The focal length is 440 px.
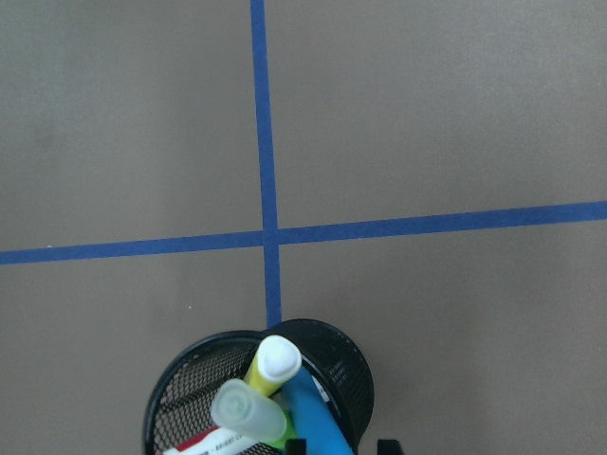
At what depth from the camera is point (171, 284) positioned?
0.292 m

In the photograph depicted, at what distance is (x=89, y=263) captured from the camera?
1.020 feet

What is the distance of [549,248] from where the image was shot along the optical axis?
23.7cm

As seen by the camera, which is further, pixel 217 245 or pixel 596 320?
pixel 217 245

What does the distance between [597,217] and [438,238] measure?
0.082 m

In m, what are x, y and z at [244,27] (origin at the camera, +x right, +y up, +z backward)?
(-0.041, 0.136, -0.300)

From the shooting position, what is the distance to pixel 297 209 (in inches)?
10.84

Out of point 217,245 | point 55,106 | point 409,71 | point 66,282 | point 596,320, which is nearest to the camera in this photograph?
point 596,320

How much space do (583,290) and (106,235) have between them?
0.299 meters

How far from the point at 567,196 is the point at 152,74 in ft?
0.919

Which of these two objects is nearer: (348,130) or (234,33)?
(348,130)

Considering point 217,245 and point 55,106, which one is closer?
point 217,245

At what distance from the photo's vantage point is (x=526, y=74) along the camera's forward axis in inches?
9.80

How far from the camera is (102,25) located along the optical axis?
332 millimetres

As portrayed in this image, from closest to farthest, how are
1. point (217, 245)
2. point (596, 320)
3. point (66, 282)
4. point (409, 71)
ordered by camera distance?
point (596, 320) < point (409, 71) < point (217, 245) < point (66, 282)

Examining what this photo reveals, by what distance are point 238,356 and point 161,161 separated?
0.481 ft

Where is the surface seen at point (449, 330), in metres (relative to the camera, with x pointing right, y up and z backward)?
(0.081, -0.059, -0.245)

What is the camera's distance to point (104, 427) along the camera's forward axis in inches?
11.56

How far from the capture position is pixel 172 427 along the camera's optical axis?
196mm

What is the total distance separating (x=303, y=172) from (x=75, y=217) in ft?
0.570

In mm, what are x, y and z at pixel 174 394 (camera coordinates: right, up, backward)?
(-58, -76, -196)

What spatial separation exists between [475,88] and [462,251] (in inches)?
3.77

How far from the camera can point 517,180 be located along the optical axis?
0.801ft
